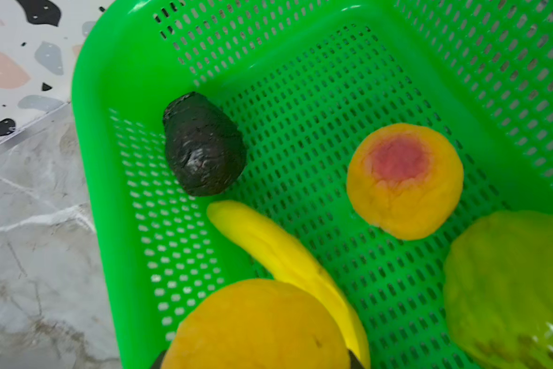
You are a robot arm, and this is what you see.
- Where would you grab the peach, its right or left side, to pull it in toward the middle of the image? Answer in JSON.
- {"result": "left"}
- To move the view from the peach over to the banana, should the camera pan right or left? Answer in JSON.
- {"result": "left"}
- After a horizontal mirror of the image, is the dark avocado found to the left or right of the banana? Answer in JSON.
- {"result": "right"}
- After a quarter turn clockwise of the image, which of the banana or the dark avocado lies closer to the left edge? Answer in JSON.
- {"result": "the banana"}
